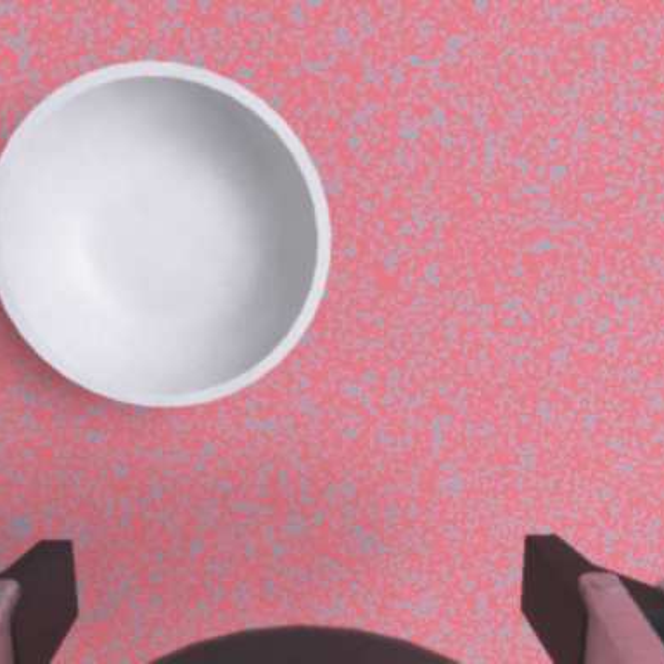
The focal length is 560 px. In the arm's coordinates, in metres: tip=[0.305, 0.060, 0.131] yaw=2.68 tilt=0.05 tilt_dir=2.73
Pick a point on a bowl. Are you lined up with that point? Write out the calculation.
Bowl: pixel (158, 234)
Where the gripper would land: (291, 485)
Error right in the picture: about -0.035 m
Error up in the picture: about 0.074 m
Picture right, in the arm's axes = (cos(yaw), sin(yaw)) = (cos(2.68), sin(2.68)) = (-0.895, 0.445)
Picture up, in the arm's axes = (-sin(yaw), cos(yaw)) = (-0.445, -0.895)
Move = error right * picture right + error up * picture up = -0.035 * (-0.895, 0.445) + 0.074 * (-0.445, -0.895) = (-0.002, -0.082) m
Goal = tip + move = (0.305, 0.060) + (-0.002, -0.082) = (0.303, -0.022) m
Length of the move = sqrt((-0.002)^2 + (-0.082)^2) = 0.082 m
Lined up (within 0.02 m)? 0.082 >= 0.02, so no
